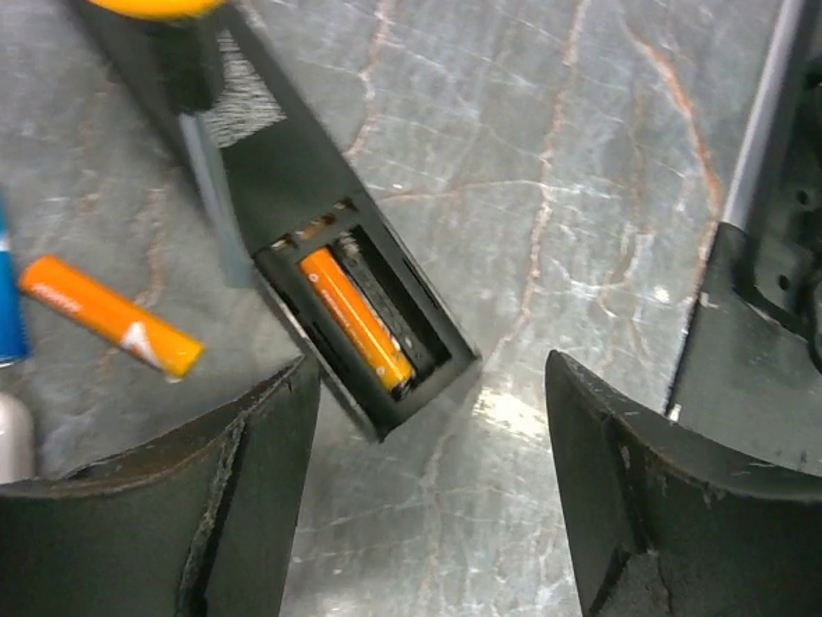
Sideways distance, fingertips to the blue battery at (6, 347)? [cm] 9.5 centimetres left
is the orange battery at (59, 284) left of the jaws Yep
